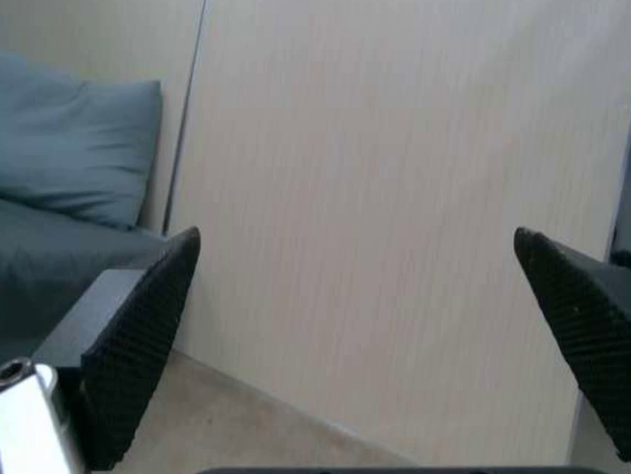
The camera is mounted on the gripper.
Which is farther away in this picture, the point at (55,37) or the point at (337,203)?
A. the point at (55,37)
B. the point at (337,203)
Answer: A
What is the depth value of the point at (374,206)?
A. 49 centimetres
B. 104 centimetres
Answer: B
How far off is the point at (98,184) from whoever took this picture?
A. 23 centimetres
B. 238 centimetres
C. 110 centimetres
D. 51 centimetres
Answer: C
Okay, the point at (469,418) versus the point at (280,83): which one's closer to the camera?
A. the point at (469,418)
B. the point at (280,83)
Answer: A
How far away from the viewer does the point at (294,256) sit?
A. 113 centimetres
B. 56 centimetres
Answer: A
